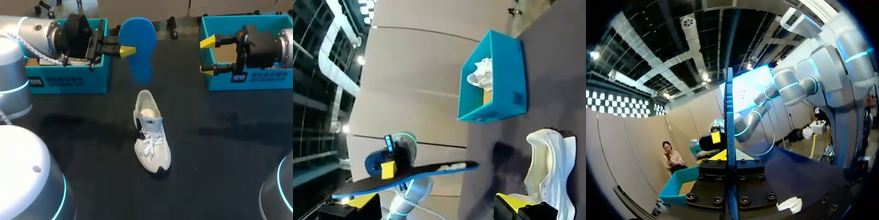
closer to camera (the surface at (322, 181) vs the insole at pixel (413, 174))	the insole at pixel (413, 174)
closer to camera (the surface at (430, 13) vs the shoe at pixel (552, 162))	the shoe at pixel (552, 162)
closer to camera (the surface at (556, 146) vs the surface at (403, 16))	the surface at (556, 146)
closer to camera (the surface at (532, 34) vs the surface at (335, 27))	the surface at (532, 34)
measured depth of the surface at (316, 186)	4.28 m
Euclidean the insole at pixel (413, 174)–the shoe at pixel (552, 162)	0.27 m
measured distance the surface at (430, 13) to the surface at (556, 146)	2.08 m
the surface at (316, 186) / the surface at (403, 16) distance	6.40 m
